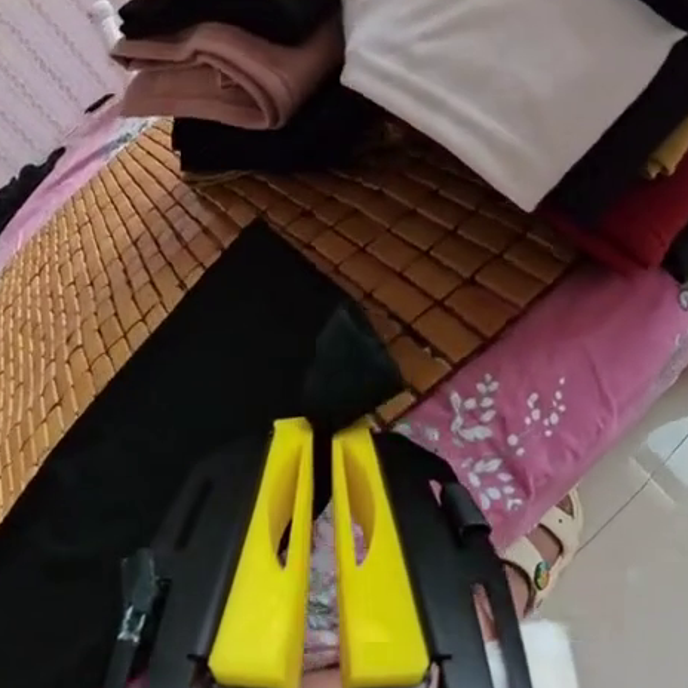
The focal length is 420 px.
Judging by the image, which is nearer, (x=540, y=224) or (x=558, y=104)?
(x=558, y=104)

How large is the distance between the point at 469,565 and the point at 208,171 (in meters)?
0.502

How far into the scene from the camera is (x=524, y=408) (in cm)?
22.9

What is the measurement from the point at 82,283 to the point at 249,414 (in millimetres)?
393

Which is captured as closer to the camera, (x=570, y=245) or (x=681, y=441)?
(x=570, y=245)

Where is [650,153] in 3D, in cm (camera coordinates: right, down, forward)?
(14.8, -9.9, 16.4)

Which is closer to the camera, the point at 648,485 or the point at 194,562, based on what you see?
the point at 194,562

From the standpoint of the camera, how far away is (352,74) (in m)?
0.228

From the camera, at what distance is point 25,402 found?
41.1 cm

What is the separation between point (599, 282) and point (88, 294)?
0.538 m

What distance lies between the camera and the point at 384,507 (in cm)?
8.2

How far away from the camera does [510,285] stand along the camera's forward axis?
25.8 centimetres

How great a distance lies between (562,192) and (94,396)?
0.401 m

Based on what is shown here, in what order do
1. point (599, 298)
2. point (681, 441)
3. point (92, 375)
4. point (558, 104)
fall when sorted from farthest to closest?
point (681, 441), point (92, 375), point (599, 298), point (558, 104)

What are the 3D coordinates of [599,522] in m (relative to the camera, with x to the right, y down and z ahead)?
(0.465, 0.297, 0.619)

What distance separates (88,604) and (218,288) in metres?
0.277

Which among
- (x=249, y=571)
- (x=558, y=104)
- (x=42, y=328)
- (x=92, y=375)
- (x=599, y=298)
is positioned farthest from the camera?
(x=42, y=328)

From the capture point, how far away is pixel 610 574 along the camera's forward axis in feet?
1.848

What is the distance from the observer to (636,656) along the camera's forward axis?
466 mm

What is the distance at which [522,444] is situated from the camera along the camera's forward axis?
22.7 centimetres

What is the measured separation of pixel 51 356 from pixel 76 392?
0.115 metres

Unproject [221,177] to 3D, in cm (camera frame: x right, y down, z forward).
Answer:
(-14.0, -20.1, 46.7)

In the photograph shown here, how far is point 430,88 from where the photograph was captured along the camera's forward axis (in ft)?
0.643
